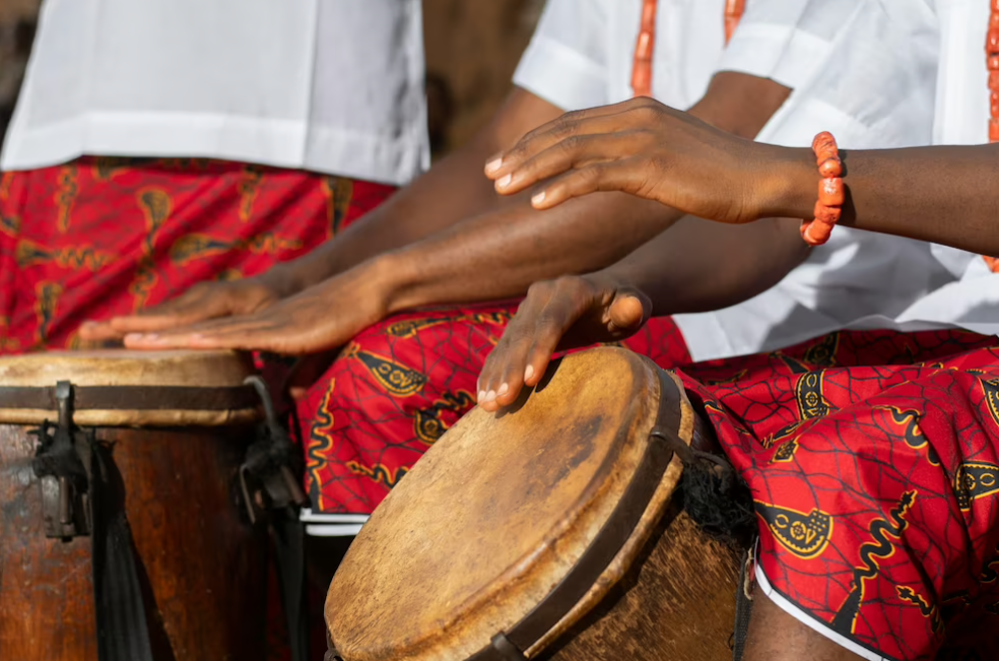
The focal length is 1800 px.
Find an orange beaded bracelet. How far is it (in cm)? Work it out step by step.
Pixel: (825, 191)
Endpoints: (820, 245), (830, 133)
Apparent span = √((830 - 820)² + (245 - 133)²) = 112 px
Physical span ≈ 7.2 cm
Distance = focal length · physical span / apparent span = 1800 · 7.2 / 112 = 115.7 cm
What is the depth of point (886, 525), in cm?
108.3
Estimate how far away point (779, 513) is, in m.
1.098
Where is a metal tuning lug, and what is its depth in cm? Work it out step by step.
Pixel: (64, 470)
Endpoints: (62, 381), (66, 537)
Apparent span = √((66 - 62)² + (537 - 381)²) = 156 px
Physical span ≈ 11.8 cm
Distance = focal length · physical span / apparent span = 1800 · 11.8 / 156 = 136.2 cm
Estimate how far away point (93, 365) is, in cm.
136.8
